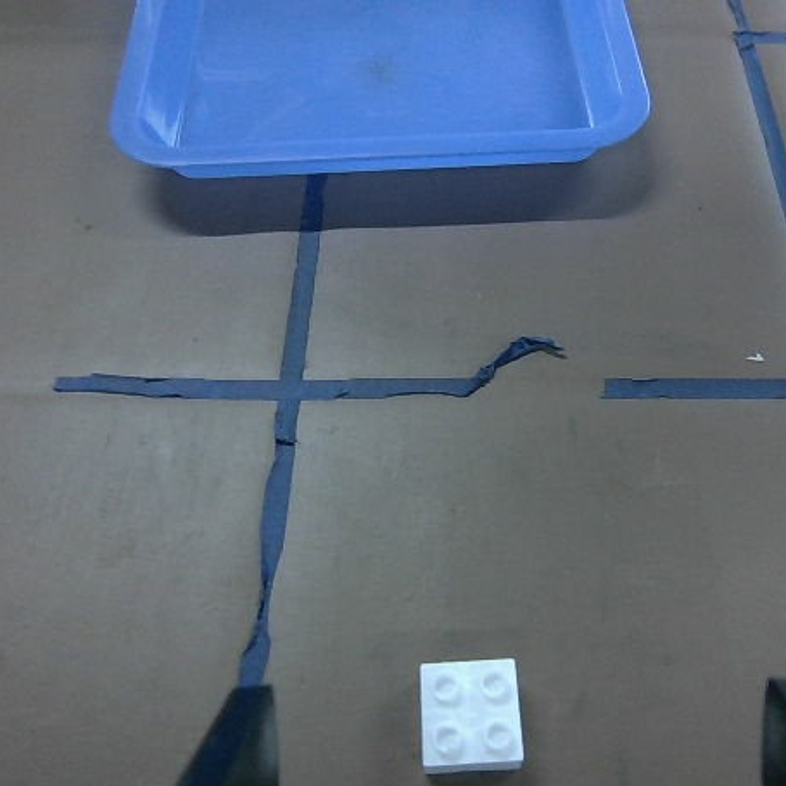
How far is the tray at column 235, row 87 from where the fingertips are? Approx. 40.1 centimeters
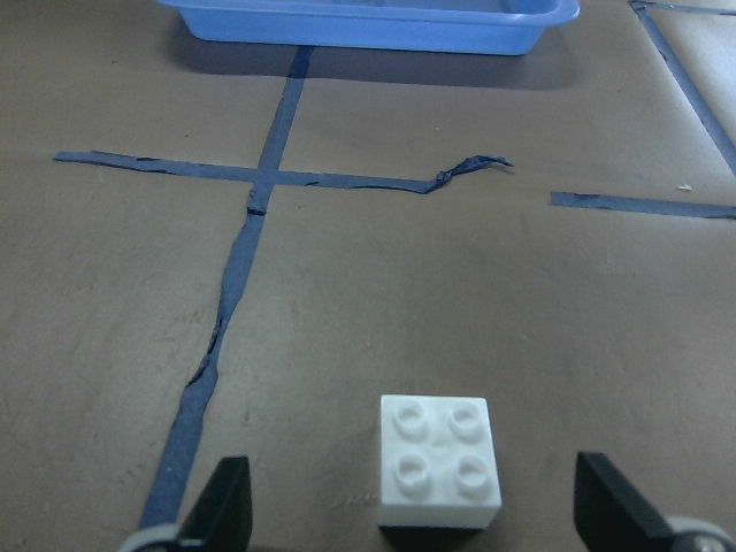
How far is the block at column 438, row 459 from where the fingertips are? Approx. 1.8 centimeters
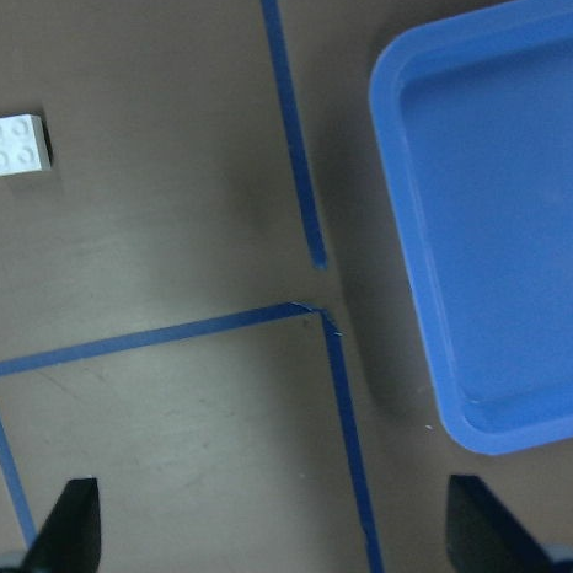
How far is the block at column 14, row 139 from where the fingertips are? Approx. 26.4 centimeters
